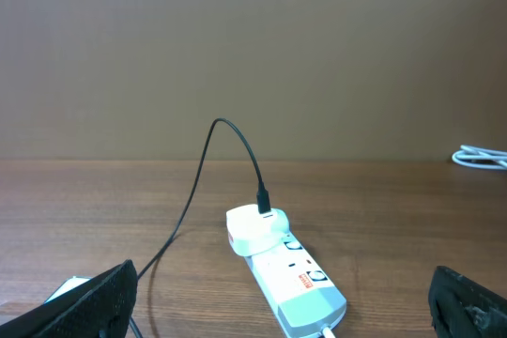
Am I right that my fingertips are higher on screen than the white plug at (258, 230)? no
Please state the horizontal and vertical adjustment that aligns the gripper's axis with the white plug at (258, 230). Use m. 0.029 left; 0.133 down
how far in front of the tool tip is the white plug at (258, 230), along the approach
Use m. 0.208
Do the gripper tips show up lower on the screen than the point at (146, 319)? no
